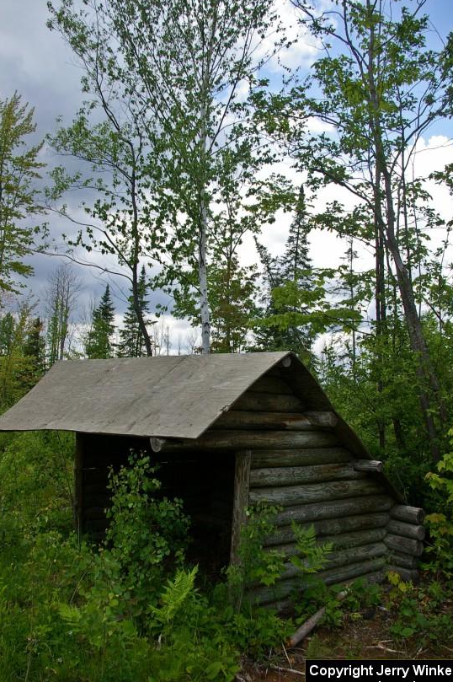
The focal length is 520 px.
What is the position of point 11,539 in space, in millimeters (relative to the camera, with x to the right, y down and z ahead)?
(-2693, 2478, 6498)

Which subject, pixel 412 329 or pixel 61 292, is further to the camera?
pixel 61 292

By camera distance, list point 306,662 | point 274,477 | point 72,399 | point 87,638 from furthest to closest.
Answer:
point 72,399, point 274,477, point 306,662, point 87,638

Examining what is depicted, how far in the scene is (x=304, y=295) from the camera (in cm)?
917

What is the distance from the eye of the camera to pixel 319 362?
10234 mm

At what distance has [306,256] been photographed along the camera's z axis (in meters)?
28.0

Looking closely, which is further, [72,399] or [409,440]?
[409,440]

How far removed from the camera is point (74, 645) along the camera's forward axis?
13.5ft

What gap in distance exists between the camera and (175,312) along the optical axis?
1733 cm

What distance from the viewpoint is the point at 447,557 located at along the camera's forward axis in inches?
272

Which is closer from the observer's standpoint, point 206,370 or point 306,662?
point 306,662

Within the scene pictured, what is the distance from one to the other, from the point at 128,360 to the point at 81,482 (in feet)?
6.84

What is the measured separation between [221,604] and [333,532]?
1923 mm

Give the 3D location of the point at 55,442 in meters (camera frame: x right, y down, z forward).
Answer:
(-3.48, 2.06, 10.60)

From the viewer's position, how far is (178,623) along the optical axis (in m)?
4.87

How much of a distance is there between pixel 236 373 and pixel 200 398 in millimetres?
645

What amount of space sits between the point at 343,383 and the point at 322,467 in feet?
8.87

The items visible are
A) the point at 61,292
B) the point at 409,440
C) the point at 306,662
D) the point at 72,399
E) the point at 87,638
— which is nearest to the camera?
the point at 87,638

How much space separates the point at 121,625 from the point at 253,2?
16.6 metres

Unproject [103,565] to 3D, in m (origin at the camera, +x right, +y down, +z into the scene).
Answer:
(-1.08, 1.97, 4.57)

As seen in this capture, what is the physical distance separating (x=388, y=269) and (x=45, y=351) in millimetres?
37289

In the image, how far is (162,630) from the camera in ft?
15.0

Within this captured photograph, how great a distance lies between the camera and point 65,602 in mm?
4909
